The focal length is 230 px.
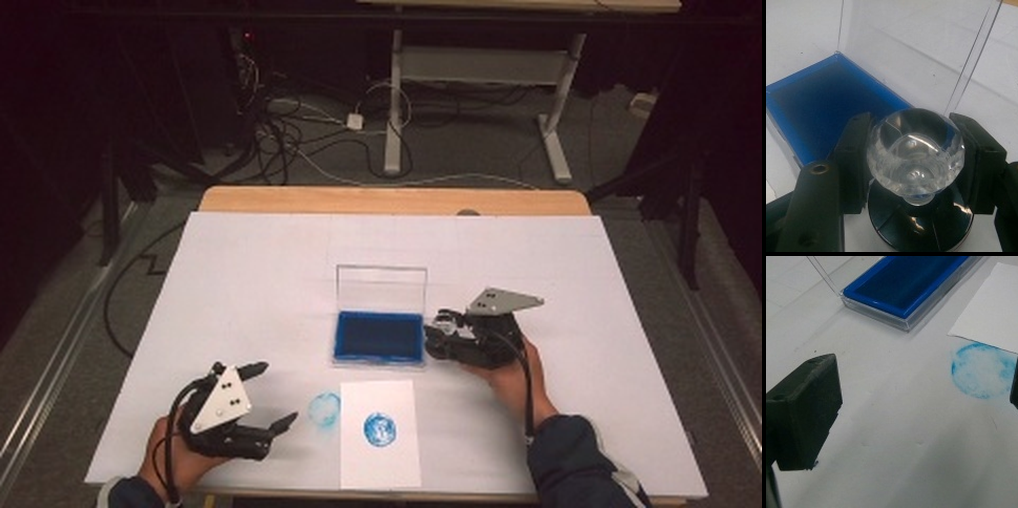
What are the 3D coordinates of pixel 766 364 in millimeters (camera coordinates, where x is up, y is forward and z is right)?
(16, 220, -114)

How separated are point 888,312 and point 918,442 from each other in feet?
0.379

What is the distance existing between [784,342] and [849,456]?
144mm

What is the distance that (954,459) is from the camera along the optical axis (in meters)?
0.127

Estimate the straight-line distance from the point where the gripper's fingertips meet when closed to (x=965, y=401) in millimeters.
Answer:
54

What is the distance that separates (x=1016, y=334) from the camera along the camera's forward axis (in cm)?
16.5

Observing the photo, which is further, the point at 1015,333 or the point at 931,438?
the point at 1015,333

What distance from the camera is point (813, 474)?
14.5cm

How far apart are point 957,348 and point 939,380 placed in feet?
0.108

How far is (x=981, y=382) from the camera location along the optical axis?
15.0 cm

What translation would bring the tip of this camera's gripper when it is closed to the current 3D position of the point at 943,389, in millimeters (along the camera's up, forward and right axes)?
(-10, 48, 20)

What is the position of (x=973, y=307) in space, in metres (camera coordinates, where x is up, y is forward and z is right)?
(0.065, 0.193, 0.071)

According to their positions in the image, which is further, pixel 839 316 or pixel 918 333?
pixel 839 316

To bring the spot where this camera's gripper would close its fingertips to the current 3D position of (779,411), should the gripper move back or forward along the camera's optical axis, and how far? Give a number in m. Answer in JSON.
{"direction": "back", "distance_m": 0.036}

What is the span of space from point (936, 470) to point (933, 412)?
36 millimetres

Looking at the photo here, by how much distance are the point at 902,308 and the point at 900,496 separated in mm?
142

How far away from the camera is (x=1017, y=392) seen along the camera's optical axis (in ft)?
0.310

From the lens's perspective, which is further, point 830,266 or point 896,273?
point 830,266

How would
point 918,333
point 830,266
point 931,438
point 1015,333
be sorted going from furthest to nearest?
point 830,266, point 918,333, point 1015,333, point 931,438

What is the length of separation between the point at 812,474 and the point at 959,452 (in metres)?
0.091

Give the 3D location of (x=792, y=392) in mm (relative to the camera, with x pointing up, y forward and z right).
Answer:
(-3, 73, -30)

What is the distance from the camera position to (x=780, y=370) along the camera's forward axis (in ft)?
0.692

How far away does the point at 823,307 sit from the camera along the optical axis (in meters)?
0.252

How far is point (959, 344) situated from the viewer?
0.174 m

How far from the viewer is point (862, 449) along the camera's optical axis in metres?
0.146

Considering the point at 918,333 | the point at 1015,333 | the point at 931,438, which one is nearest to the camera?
the point at 931,438

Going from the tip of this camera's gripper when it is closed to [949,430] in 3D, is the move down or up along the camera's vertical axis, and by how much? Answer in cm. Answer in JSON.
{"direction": "down", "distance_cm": 3.5}
